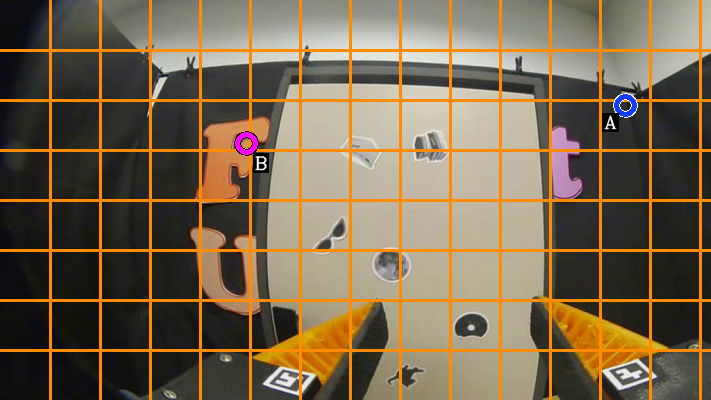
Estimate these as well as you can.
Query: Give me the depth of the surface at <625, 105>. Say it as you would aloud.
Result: Eighty-three centimetres.
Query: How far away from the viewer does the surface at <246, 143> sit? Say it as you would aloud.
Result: Ninety-two centimetres.
